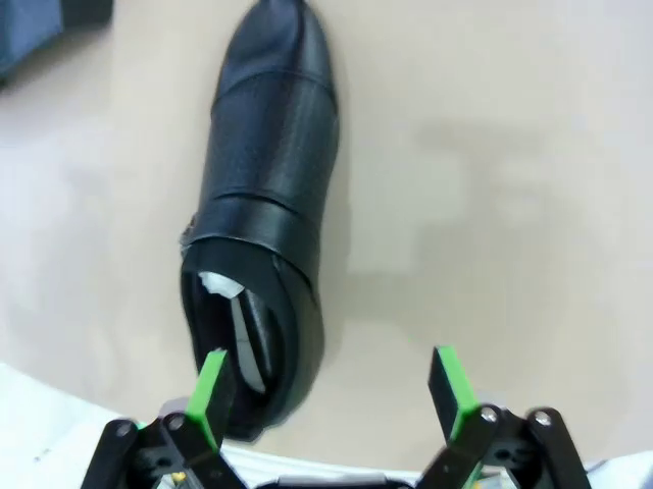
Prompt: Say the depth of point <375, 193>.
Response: 23.4 cm

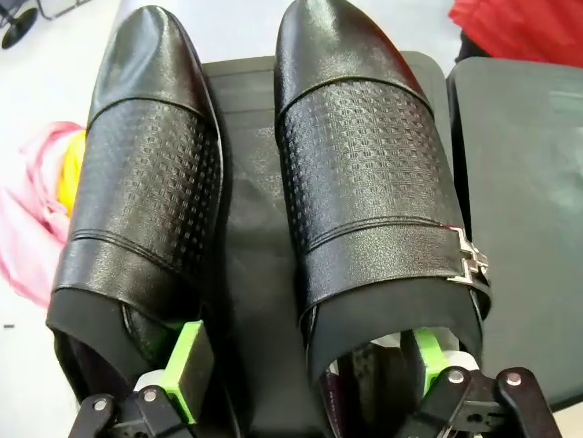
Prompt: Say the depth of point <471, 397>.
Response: 8.3 cm

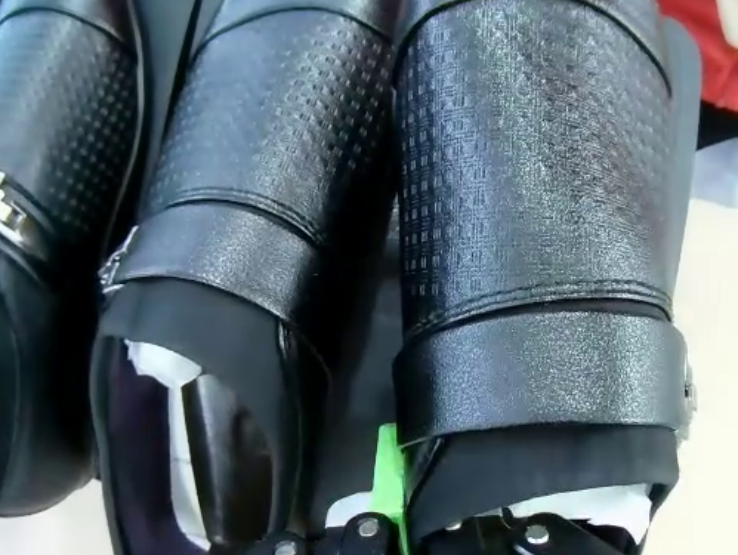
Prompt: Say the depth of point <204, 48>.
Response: 17.3 cm

